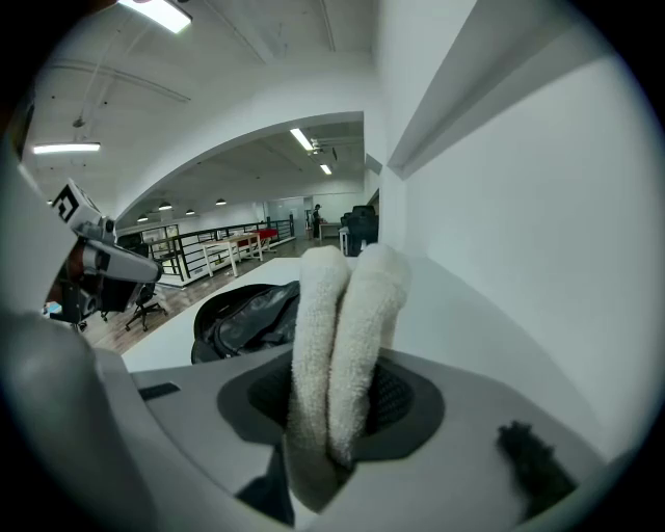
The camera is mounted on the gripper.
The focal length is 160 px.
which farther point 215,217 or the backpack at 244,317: point 215,217
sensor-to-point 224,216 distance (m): 4.71
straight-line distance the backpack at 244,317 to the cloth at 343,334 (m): 0.31
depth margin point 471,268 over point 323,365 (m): 0.43
